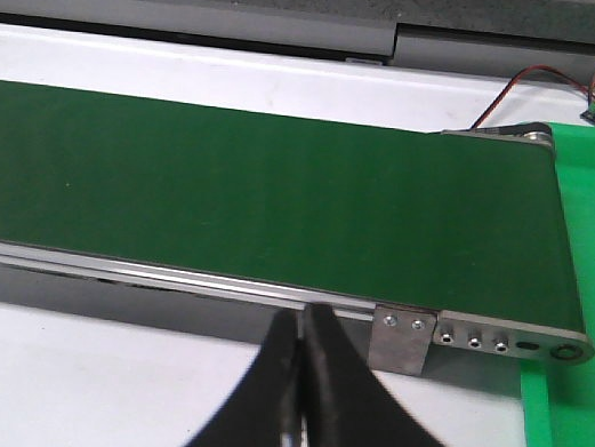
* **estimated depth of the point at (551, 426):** 33 centimeters
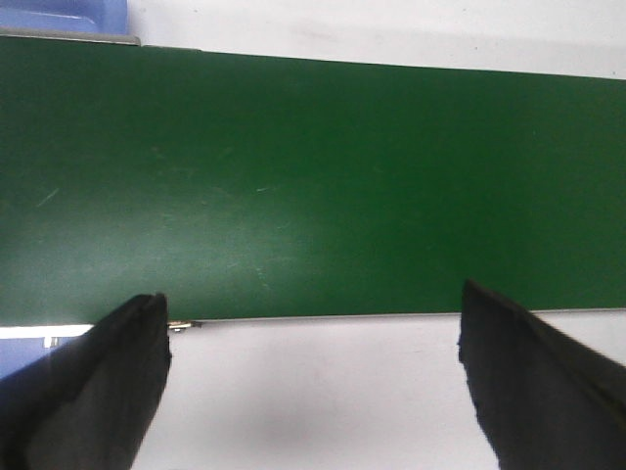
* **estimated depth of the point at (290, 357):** 31 centimeters
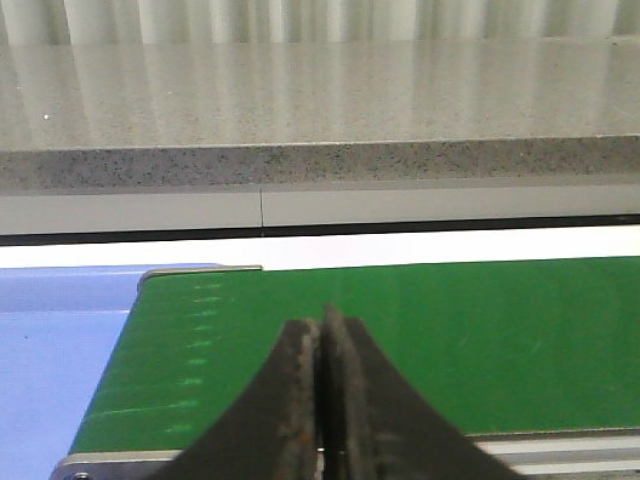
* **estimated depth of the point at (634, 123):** 57 centimeters
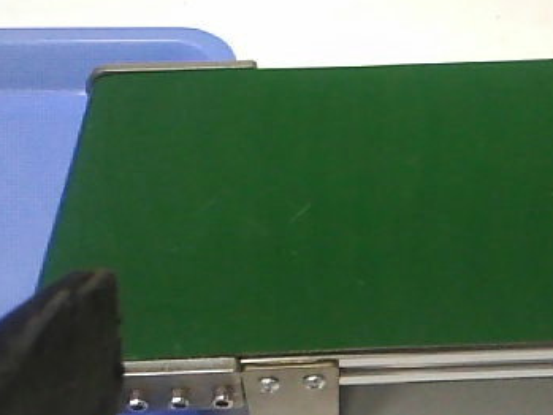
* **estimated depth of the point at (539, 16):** 47 centimeters
